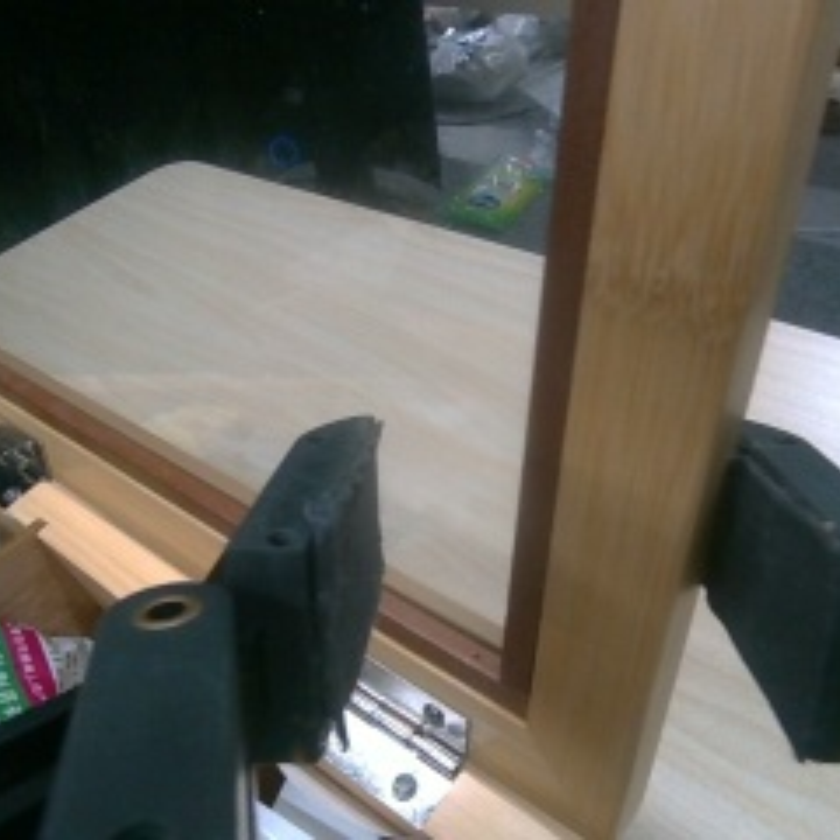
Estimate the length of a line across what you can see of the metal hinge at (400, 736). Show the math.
Physical size: about 1.9 cm
Endpoints: (366, 792), (425, 697)
Apparent size = sqrt((425 - 366)^2 + (792 - 697)^2) = 112 px
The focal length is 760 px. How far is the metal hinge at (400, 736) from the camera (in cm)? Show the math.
Depth = focal length * physical size / apparent size = 760 * 1.9 / 112 = 12.9 cm
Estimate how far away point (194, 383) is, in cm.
16.5
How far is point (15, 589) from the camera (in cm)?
18.2
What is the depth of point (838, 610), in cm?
6.8
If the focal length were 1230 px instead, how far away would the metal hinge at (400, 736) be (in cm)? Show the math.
Depth = focal length * physical size / apparent size = 1230 * 1.9 / 112 = 20.9 cm
